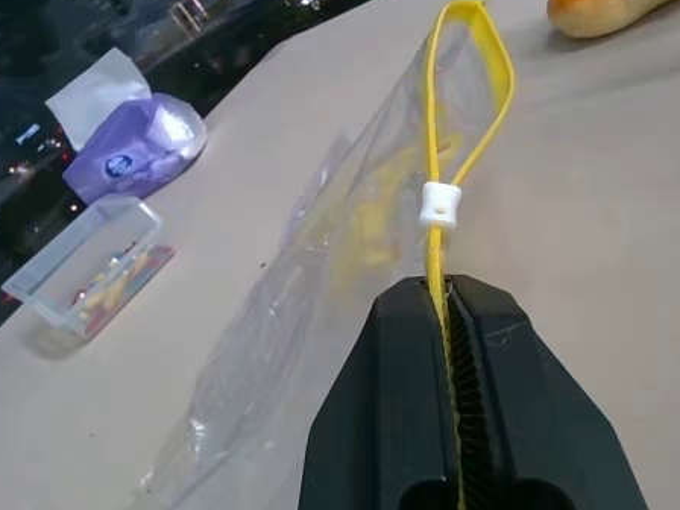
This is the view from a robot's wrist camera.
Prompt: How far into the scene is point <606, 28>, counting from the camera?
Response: 287mm

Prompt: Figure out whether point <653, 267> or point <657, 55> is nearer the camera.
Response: point <653, 267>

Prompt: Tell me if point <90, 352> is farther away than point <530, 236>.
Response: yes

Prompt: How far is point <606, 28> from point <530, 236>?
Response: 140mm

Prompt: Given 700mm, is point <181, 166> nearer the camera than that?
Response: yes

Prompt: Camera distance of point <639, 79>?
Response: 256mm

